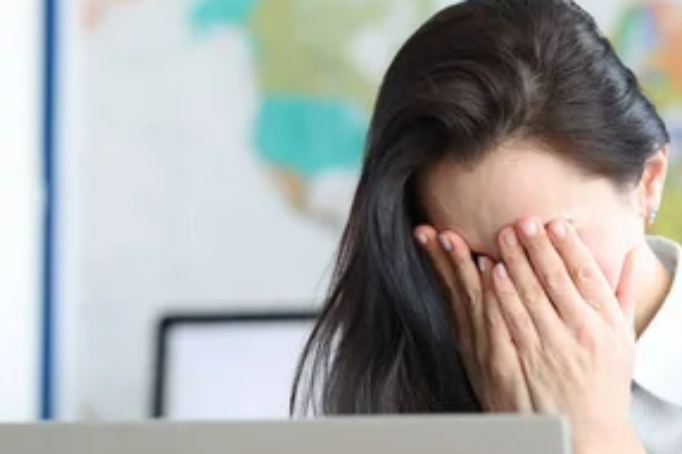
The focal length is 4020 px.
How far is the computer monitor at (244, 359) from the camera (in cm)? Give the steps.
Endpoints: (154, 363), (297, 363)
Physical size ≈ 16.7 cm
Size in the image = 297 − 154 = 143 px
Distance from the camera = focal length × physical size / size in the image = 4020 × 16.7 / 143 = 469.5 cm
